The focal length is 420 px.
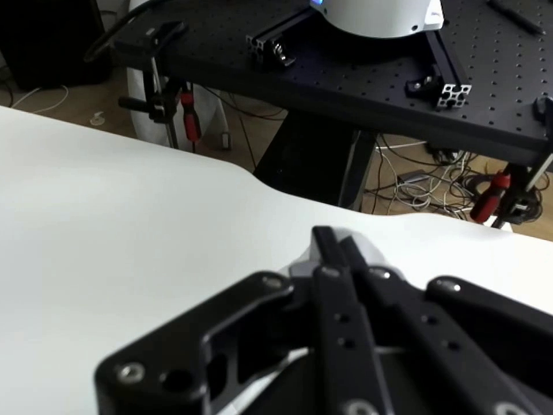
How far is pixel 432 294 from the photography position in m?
0.120

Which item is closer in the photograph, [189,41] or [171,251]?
[171,251]

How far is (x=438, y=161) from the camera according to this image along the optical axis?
171.5 cm

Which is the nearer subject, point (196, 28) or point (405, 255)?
point (405, 255)

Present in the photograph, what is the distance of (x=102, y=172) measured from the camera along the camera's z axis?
0.545m

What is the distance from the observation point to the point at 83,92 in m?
1.944

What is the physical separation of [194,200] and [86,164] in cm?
16.3

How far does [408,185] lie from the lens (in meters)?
1.630

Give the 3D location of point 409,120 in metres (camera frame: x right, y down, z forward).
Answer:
(0.163, -0.107, 0.529)

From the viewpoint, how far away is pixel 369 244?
462mm

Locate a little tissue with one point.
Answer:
(366, 247)

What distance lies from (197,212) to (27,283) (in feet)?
0.643

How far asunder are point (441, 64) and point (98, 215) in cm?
46.3

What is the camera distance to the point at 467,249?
48.2 cm

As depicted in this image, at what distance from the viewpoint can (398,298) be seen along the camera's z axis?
0.112 m

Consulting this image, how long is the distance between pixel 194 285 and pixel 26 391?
6.91 inches

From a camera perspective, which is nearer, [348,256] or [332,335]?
[332,335]

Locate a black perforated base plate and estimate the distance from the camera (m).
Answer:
(507,74), 0.574 m

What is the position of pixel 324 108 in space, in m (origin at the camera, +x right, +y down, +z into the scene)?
(0.063, -0.131, 0.559)
